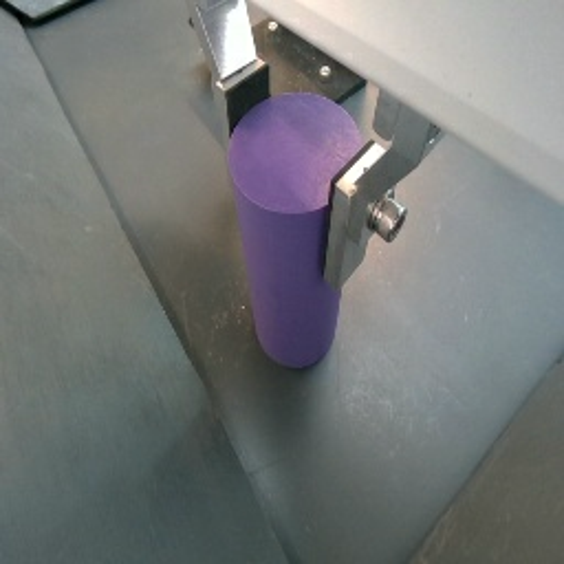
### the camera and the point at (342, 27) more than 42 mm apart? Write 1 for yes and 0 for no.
1

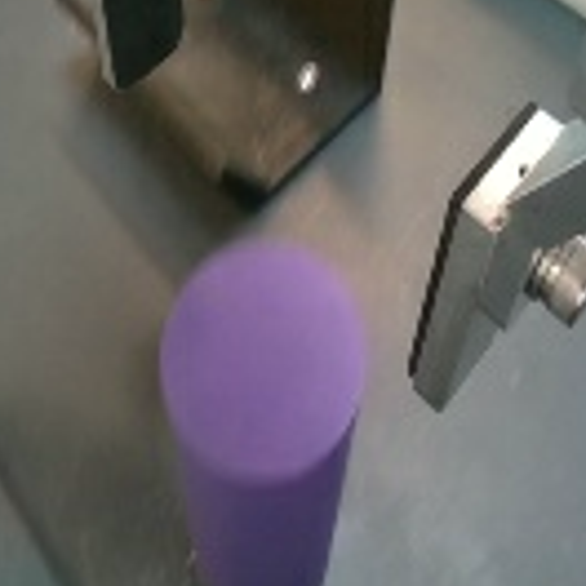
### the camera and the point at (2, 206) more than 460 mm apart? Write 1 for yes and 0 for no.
0

